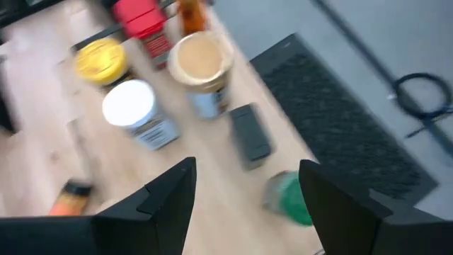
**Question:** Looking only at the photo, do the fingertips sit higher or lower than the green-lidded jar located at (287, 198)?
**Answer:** Higher.

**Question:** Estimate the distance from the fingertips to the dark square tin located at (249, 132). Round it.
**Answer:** Around 13 centimeters.

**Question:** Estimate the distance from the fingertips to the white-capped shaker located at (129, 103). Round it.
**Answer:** Around 16 centimeters.

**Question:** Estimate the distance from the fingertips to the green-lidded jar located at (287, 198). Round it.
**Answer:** Around 10 centimeters.

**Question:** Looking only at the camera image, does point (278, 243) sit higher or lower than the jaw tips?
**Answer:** Lower.

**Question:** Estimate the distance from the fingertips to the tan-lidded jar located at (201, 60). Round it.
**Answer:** Around 15 centimeters.

